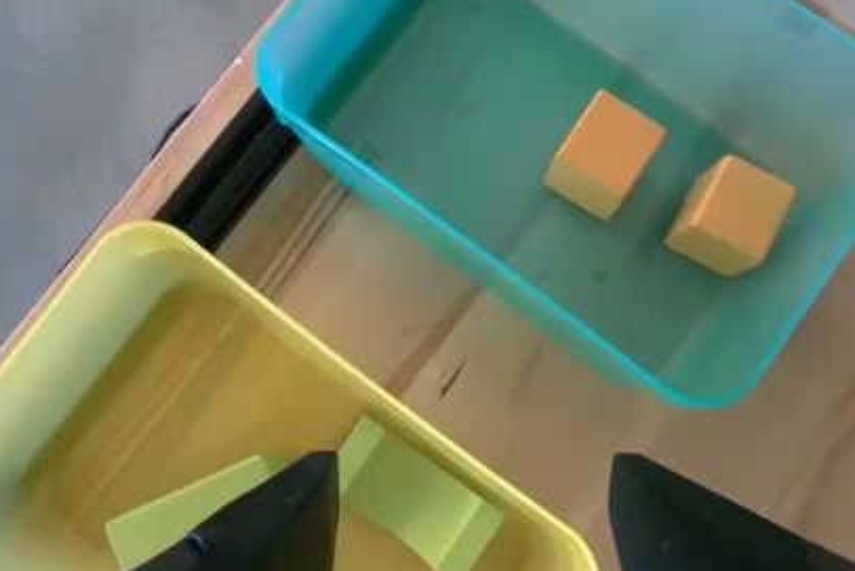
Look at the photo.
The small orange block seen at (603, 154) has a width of 3 cm.
